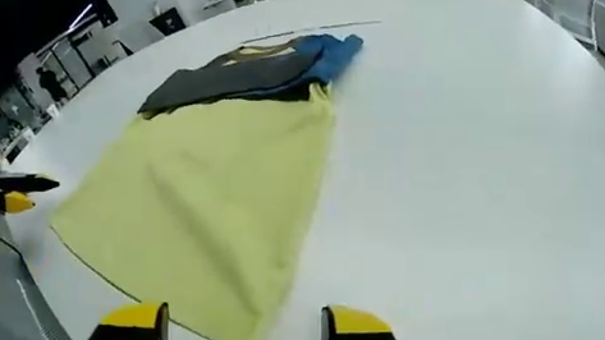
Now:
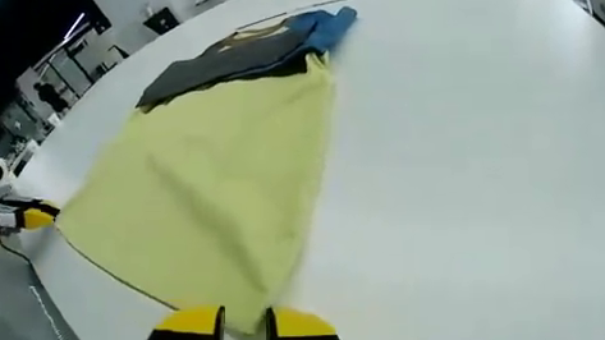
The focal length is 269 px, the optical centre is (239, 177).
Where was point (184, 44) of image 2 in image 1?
[189, 50]
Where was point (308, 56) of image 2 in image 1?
[312, 86]
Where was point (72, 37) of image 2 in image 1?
[77, 27]
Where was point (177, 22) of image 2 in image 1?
[183, 24]
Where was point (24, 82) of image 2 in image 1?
[26, 67]
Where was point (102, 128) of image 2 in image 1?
[102, 128]
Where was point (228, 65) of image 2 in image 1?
[232, 82]
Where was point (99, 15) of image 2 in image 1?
[106, 8]
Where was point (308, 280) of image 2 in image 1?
[293, 307]
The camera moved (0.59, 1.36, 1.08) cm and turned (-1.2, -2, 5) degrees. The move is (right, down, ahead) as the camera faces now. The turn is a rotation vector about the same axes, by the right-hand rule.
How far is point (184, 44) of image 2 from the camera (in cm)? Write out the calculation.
In image 1: (189, 50)
Lens distortion: too large to triangulate
Depth by eye ≈ 68.7 cm
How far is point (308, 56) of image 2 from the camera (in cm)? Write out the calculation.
In image 1: (312, 86)
Lens distortion: too large to triangulate
Depth by eye ≈ 22.8 cm
